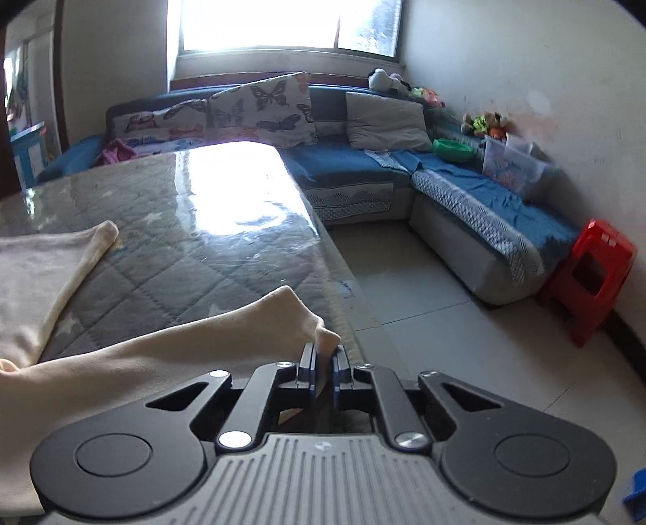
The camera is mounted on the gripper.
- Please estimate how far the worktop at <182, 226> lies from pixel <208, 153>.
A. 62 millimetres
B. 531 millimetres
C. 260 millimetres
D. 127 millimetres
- C
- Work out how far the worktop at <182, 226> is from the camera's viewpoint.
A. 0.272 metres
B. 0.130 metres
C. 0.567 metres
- A
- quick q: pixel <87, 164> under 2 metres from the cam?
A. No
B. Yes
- B
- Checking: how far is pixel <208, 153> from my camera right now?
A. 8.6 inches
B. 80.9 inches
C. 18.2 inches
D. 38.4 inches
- C
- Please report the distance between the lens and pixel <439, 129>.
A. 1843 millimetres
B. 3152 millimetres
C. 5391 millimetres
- A
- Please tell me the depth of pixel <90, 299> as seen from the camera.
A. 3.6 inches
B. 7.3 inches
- B
